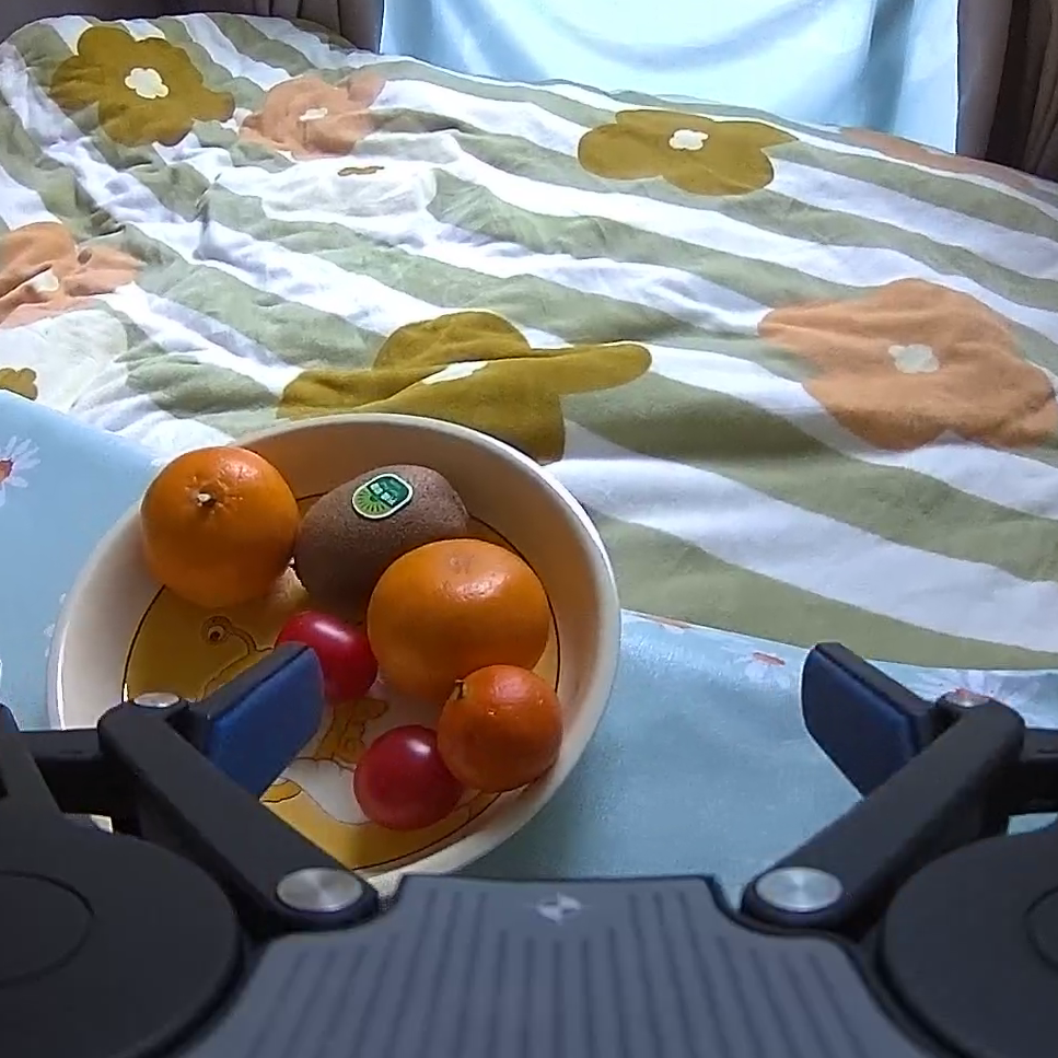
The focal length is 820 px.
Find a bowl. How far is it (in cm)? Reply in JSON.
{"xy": [124, 635], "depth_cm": 27.4}
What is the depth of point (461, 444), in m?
0.315
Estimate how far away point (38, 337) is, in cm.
74.5
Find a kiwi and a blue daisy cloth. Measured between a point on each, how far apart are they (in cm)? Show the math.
Kiwi: at (392, 511), depth ≈ 28.1 cm
Blue daisy cloth: at (701, 772), depth ≈ 25.1 cm
Offset in the image plane ≈ 13.5 cm
Depth offset = 28.1 − 25.1 = 3.0 cm
Total distance = √(offset in the image plane² + depth offset²) = √(13.5² + 3.0²) = 13.8 cm
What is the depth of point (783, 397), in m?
0.634
